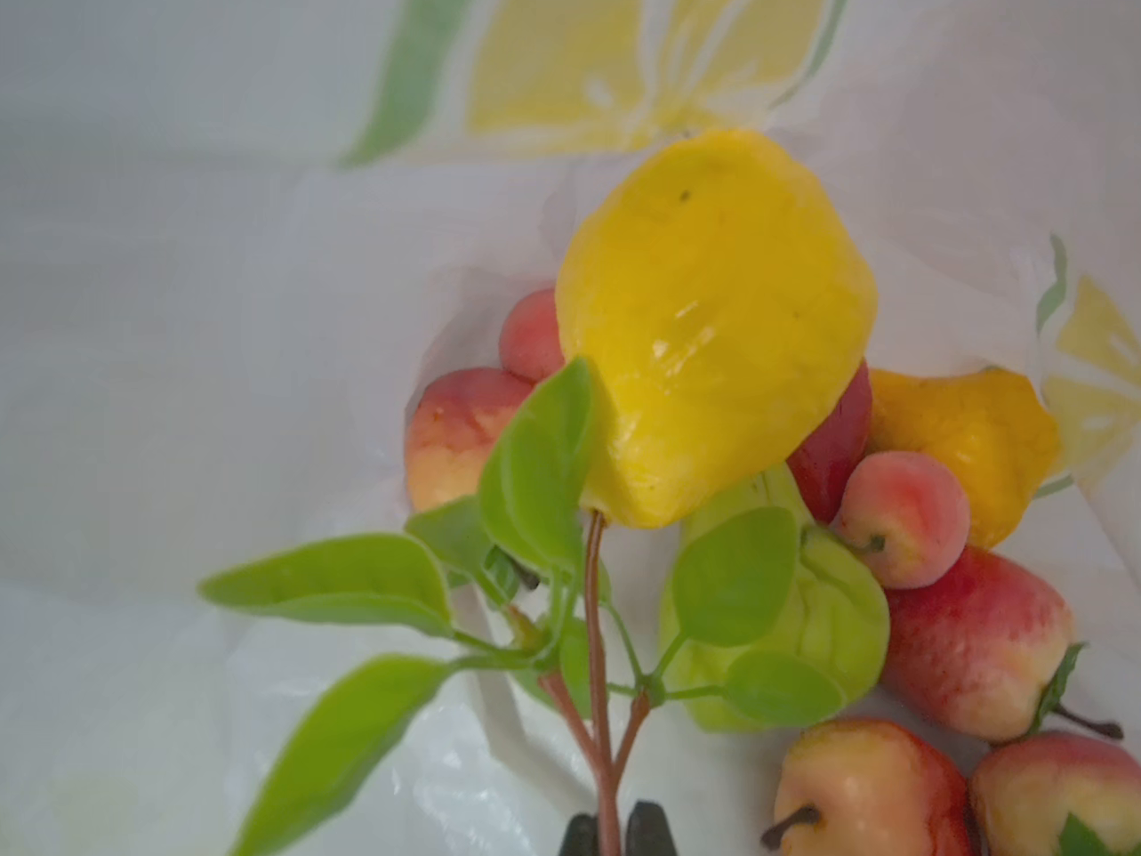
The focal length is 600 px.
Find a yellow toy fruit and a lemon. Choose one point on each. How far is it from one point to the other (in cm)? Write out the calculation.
Yellow toy fruit: pixel (977, 420), depth ≈ 21.2 cm
Lemon: pixel (717, 282), depth ≈ 10.1 cm
Difference across the image ≈ 12.4 cm
Depth difference = 21.2 − 10.1 = 11.1 cm
Total distance = √(difference across the image² + depth difference²) = √(12.4² + 11.1²) = 16.6 cm
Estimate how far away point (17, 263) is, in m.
0.229
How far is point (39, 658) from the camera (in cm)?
17.2
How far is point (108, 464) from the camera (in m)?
0.197
